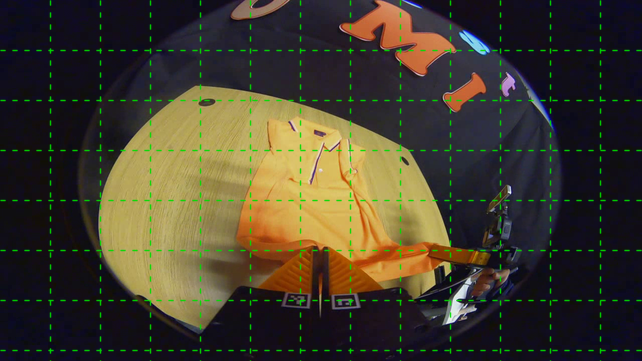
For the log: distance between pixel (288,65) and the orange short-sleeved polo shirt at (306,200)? 48.3cm
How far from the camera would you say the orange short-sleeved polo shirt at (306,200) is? 30.5cm
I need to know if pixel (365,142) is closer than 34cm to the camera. no
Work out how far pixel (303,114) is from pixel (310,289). 56.0cm
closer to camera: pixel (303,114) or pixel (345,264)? pixel (345,264)
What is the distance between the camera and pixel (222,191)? 23.9cm
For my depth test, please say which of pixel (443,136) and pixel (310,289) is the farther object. pixel (443,136)
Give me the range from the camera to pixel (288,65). 37.9cm
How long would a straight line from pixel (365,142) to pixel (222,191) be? 52.4cm
